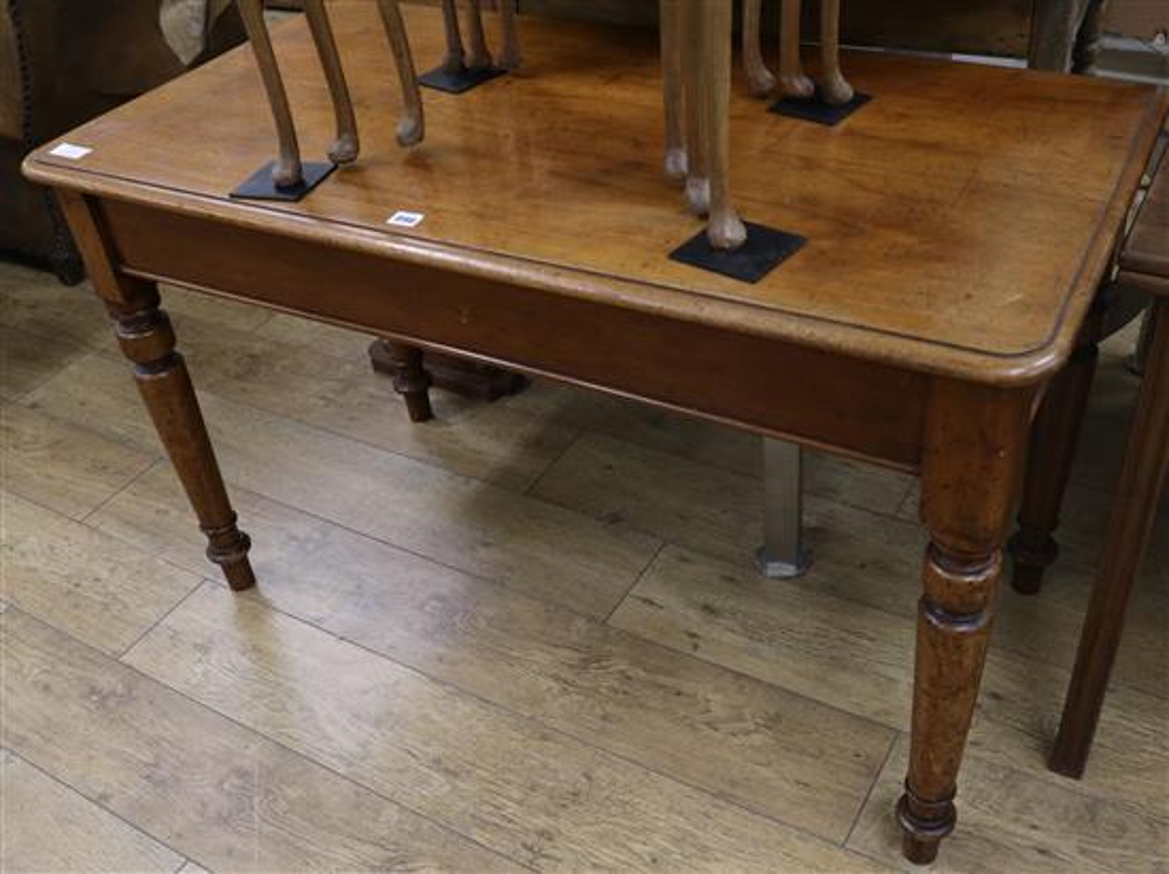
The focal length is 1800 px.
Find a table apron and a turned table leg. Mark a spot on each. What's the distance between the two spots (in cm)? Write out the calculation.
Table apron: at (540, 334), depth ≈ 210.7 cm
Turned table leg: at (957, 590), depth ≈ 200.0 cm
Gap in the image plane ≈ 54.9 cm
Depth gap = 210.7 - 200.0 = 10.7 cm
Distance = √(gap in the image plane² + depth gap²) = √(54.9² + 10.7²) = 55.9 cm
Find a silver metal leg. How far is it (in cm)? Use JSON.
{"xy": [783, 513], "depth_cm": 265.9}
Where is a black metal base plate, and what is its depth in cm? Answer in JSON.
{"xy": [744, 256], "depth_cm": 199.4}
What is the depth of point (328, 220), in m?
2.166
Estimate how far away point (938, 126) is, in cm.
218.8
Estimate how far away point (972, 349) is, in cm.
183.0
